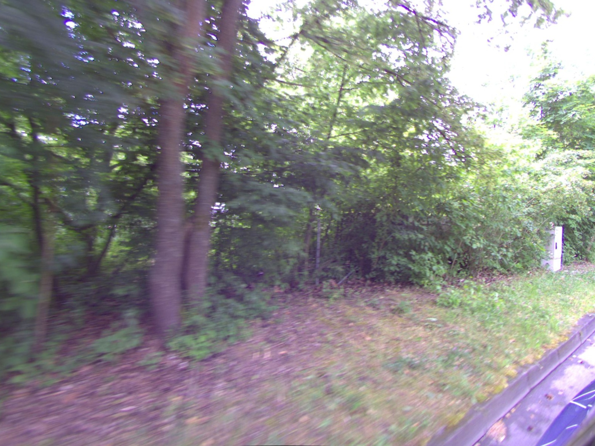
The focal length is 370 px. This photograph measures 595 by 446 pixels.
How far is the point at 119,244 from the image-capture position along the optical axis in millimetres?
3905

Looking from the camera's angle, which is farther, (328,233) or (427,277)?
(328,233)

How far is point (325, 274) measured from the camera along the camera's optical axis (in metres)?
6.69

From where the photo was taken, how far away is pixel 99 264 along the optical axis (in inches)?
174

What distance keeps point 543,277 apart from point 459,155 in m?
3.59

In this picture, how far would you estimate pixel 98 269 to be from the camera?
14.3 ft

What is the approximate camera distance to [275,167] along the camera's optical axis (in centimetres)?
434

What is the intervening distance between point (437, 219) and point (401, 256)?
3.48 ft

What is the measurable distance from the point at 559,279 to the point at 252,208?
6.75m

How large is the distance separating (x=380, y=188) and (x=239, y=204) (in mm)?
4583

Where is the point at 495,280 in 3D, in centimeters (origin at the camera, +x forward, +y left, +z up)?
(714, -376, -104)

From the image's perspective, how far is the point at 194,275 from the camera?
6.30 meters

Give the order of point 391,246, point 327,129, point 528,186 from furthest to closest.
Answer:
point 528,186 → point 391,246 → point 327,129

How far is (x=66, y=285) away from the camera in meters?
5.14

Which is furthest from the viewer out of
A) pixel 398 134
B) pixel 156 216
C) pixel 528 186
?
pixel 528 186

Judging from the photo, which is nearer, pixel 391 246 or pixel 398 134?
pixel 398 134

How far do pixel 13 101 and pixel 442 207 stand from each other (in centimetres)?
705

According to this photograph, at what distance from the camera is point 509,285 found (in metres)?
6.60

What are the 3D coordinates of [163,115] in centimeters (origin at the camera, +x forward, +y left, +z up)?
(282, 104, 80)

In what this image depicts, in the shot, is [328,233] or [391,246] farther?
[328,233]

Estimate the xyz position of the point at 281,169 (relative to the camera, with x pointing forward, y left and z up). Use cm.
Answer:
(433, 19, 61)

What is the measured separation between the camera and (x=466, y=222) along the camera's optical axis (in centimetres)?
705

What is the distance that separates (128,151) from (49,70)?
0.78 metres
